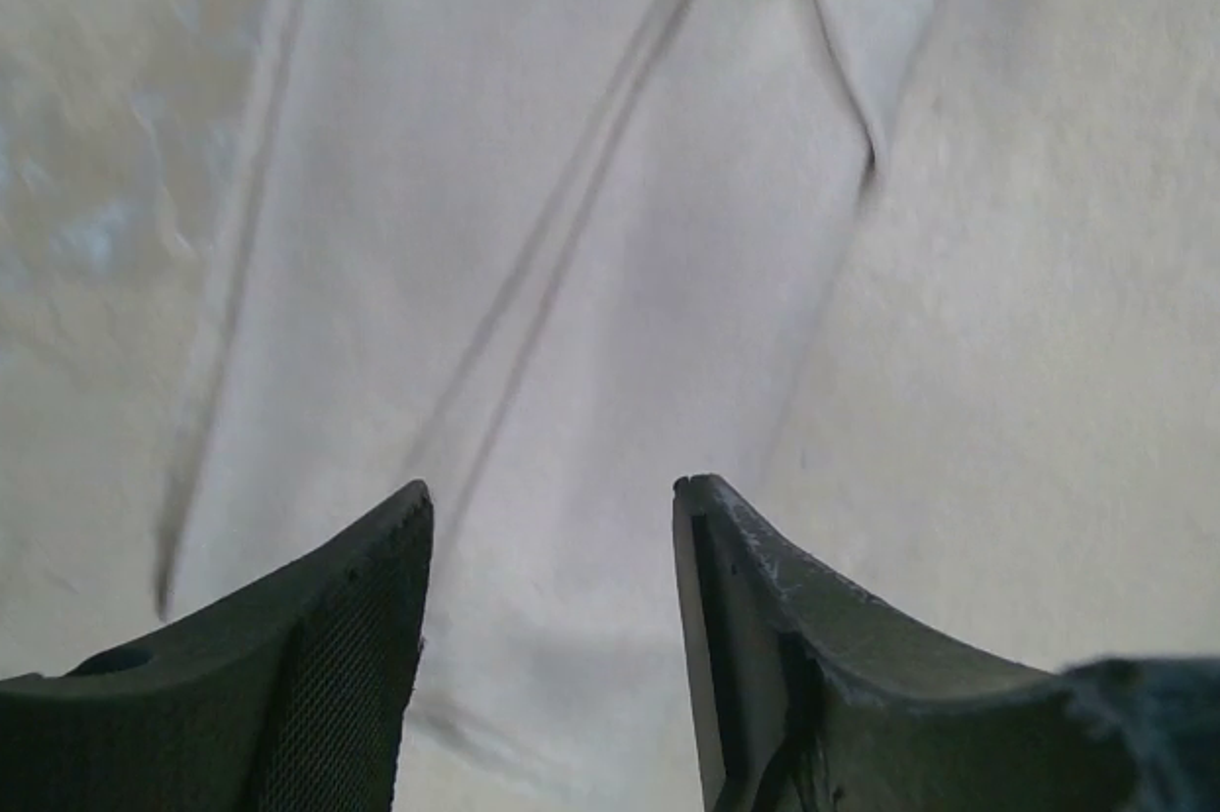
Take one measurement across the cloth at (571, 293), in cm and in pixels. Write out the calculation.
True size ≈ 16.9 cm
Edge pixels: (262, 200), (799, 362)
Size in pixels = √((799 - 262)² + (362 - 200)²) = 561 px
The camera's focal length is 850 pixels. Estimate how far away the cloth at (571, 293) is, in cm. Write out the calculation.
Distance from the camera = focal length · true size / size in pixels = 850 · 16.9 / 561 = 25.6 cm
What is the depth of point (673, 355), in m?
0.260
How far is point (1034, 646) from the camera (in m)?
0.278
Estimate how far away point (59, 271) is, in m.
0.244
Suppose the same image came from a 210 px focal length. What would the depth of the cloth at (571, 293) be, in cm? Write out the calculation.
Distance from the camera = focal length · true size / size in pixels = 210 · 16.9 / 561 = 6.3 cm
